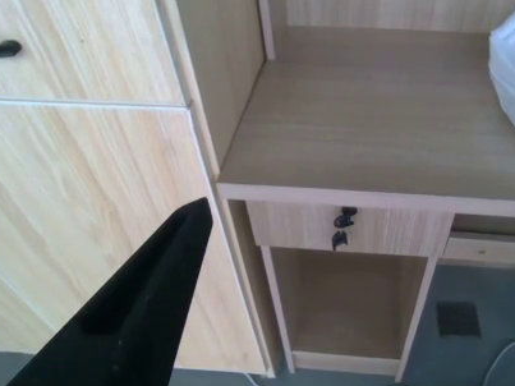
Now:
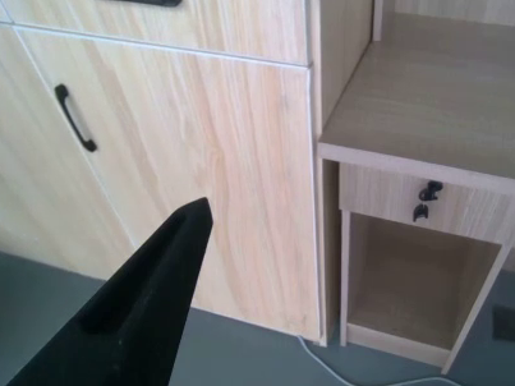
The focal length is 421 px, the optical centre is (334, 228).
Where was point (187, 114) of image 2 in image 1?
[62, 170]
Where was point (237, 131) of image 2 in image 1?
[123, 181]
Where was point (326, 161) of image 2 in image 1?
[231, 201]
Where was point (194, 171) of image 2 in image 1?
[87, 228]
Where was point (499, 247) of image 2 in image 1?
[425, 259]
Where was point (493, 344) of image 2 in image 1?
[441, 342]
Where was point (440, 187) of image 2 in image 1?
[354, 211]
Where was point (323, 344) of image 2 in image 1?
[272, 375]
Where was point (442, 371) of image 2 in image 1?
[396, 379]
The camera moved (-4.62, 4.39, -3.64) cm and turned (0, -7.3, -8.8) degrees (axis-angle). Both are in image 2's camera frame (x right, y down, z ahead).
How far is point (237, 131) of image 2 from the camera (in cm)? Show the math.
In image 1: (123, 181)
Lens distortion: small
Without the rotation = (123, 181) rotated by (0, 7.3, 8.8) degrees = (195, 157)
Shift in x = 195 - 237 = -42 px
Pixels from centre = 195 - 334 = -139 px
Depth = (focal length * move right - pixels from centre * move ahead) / shift = (421 * (-4.62) - (-139) * (-3.64)) / (-42) = (-1945.02 - 505.96) / (-42) = -2450.98 / (-42) = 58.4 cm
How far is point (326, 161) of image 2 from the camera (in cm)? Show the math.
In image 1: (231, 201)
Lens distortion: small
Without the rotation = (231, 201) rotated by (0, 7.3, 8.8) degrees = (291, 191)
Shift in x = 291 - 326 = -35 px
Pixels from centre = 291 - 334 = -43 px
Depth = (focal length * move right - pixels from centre * move ahead) / shift = (421 * (-4.62) - (-43) * (-3.64)) / (-35) = (-1945.02 - 156.52) / (-35) = -2101.54 / (-35) = 60.0 cm
